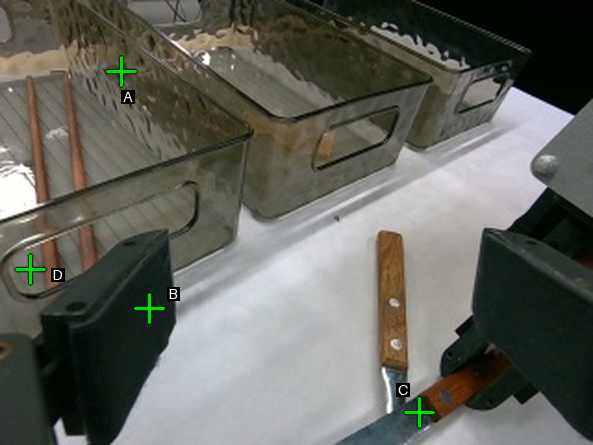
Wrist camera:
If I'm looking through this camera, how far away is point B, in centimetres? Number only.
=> 8.0
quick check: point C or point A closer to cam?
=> point C
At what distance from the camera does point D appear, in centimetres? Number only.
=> 20.2
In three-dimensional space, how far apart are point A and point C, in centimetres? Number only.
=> 28.2
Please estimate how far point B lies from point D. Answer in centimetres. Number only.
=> 16.1
